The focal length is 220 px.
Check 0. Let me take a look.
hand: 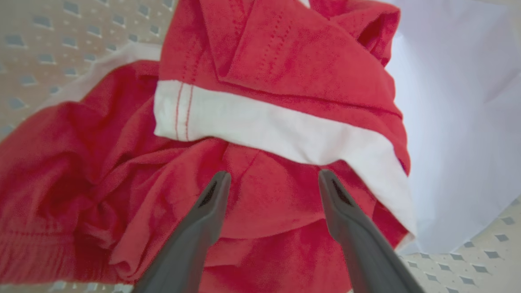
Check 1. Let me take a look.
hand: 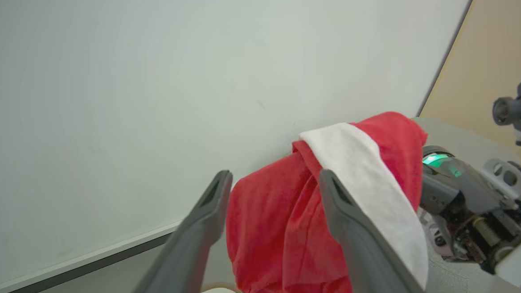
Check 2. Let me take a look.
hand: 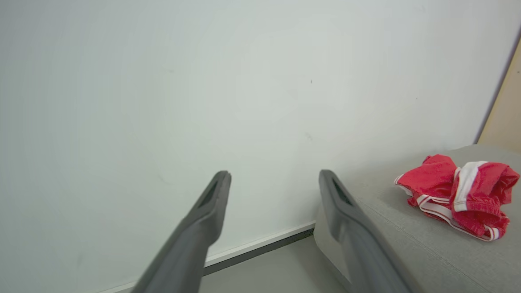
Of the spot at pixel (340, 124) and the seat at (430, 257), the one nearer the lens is the seat at (430, 257).
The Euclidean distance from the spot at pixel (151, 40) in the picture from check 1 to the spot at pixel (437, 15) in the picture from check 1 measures 130.6 cm.
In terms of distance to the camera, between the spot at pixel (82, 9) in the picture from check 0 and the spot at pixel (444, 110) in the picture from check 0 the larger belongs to the spot at pixel (444, 110) in the picture from check 0.
